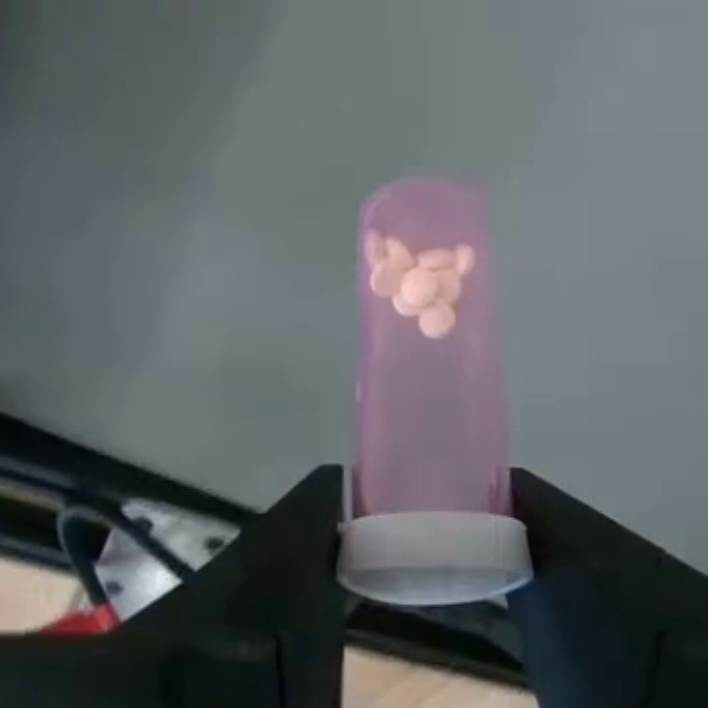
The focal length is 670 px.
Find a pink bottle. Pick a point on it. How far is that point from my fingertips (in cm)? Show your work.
Where the fingertips would meet: pixel (424, 496), depth ≈ 11.0 cm
Pink bottle: pixel (435, 551), depth ≈ 8.1 cm
Ahead = object depth - fingertip depth = 8.1 - 11.0 = -2.9 cm
Right of the fingertips ≈ -0.1 cm
Down from the fingertips ≈ 0.2 cm
Distance = √(ahead² + right² + down²) = √((-2.9)² + (-0.1)² + 0.2²) = 2.9 cm
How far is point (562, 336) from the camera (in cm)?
23.8
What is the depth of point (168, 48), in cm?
17.6
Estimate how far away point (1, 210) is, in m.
0.208
